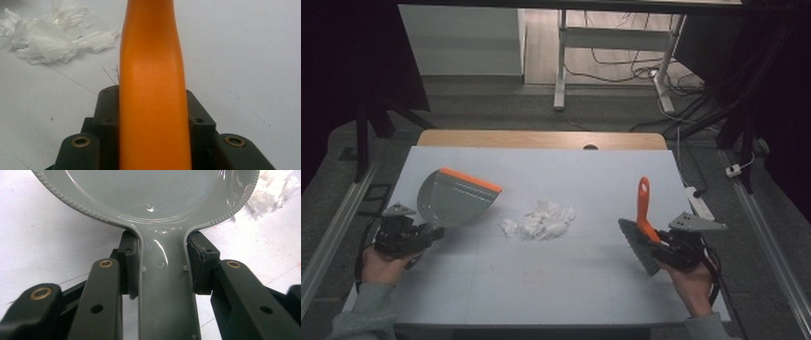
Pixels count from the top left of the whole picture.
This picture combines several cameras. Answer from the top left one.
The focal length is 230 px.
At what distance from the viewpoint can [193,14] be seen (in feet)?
1.044

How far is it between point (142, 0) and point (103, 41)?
195mm

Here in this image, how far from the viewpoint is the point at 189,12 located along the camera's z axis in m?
0.321

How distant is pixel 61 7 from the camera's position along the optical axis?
0.271 meters

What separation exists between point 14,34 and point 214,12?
0.254m

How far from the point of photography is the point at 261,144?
19.1cm

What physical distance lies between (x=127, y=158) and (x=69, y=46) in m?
0.216

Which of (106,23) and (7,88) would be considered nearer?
(7,88)

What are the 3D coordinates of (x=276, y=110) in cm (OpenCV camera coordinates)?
(10.7, 2.2, 21.2)

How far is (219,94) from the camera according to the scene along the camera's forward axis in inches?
8.90

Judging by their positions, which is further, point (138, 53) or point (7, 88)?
point (7, 88)

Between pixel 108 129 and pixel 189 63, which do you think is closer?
pixel 108 129

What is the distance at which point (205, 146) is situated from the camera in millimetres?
81

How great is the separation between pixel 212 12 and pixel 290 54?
0.355 ft

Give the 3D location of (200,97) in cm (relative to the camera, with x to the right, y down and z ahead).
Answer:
(4.6, 1.2, 22.4)

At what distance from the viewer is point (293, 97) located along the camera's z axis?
0.726 ft

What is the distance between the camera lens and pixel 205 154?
8.1 cm
